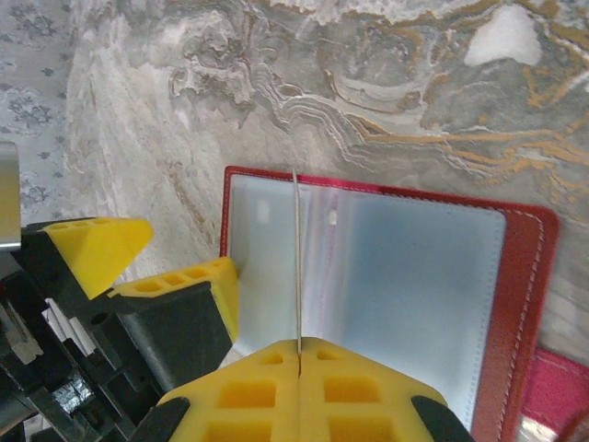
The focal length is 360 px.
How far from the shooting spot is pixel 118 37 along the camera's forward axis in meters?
0.34

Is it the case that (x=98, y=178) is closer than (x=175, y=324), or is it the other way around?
(x=175, y=324)

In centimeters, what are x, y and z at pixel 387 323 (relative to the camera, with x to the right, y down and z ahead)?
(3.6, 4.0, 14.0)

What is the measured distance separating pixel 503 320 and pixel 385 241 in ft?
0.16

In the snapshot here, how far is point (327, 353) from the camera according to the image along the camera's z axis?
0.270 ft

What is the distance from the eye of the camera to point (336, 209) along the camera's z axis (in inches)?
6.19

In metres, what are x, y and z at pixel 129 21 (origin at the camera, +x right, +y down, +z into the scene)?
(-0.148, -0.177, 0.316)

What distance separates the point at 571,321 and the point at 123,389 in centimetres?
15.5

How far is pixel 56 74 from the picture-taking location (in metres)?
0.50

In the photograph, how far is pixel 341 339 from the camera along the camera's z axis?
156mm

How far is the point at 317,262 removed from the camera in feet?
0.54

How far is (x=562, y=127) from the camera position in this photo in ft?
0.33

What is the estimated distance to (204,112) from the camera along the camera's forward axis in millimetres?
231

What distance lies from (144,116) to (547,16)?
0.28 meters

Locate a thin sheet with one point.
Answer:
[296, 257]

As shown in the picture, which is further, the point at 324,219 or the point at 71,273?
the point at 71,273

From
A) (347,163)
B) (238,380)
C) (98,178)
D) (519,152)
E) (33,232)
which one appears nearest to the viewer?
(238,380)

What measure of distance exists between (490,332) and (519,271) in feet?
0.07
